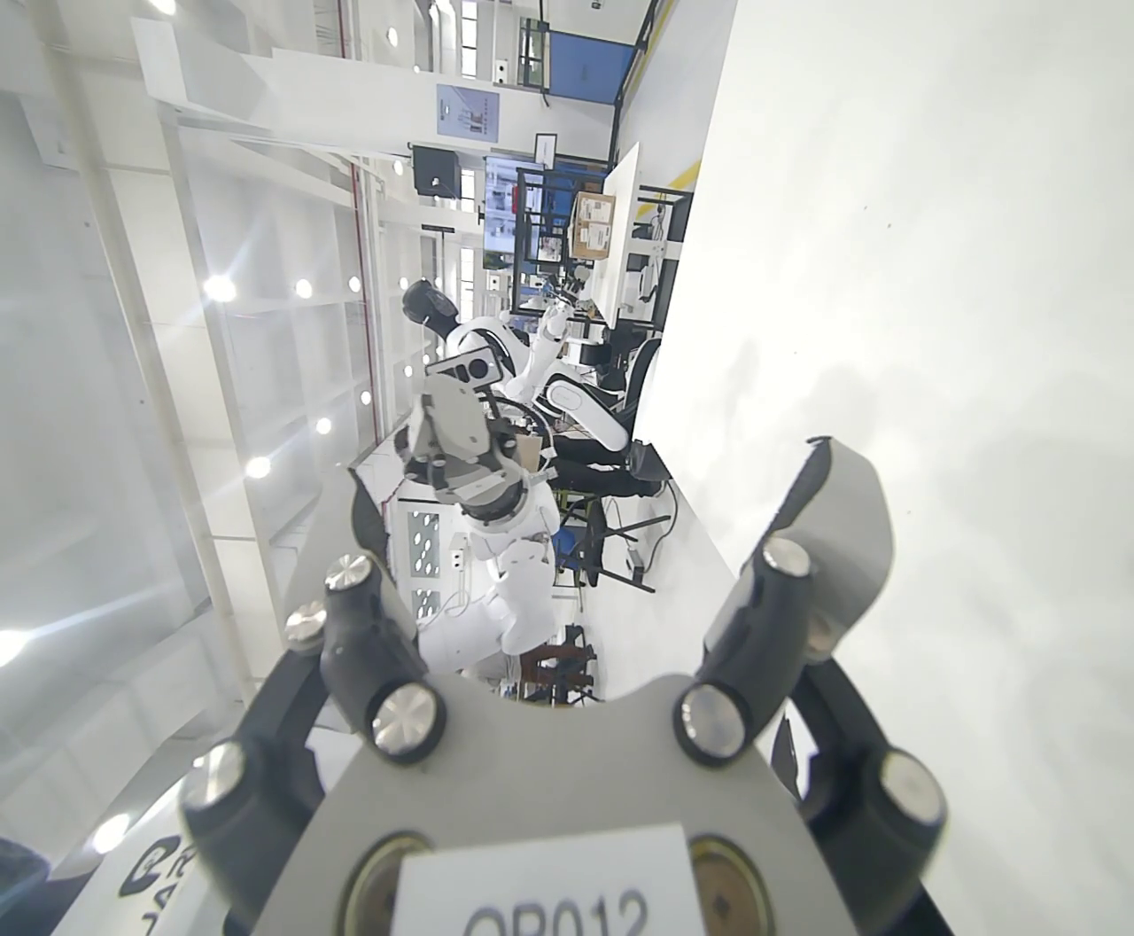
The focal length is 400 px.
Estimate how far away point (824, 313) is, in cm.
27.3
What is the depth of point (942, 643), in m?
0.177
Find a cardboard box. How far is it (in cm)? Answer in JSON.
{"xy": [592, 213], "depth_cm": 161.9}
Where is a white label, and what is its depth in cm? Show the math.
Pixel: (627, 882)
Endpoints: (399, 880), (693, 880)
Span in the image = 693 − 399 = 294 px
True span ≈ 3.2 cm
Depth = focal length × true span ÷ span in the image = 400 × 3.2 ÷ 294 = 4.4 cm
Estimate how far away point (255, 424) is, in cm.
472.0
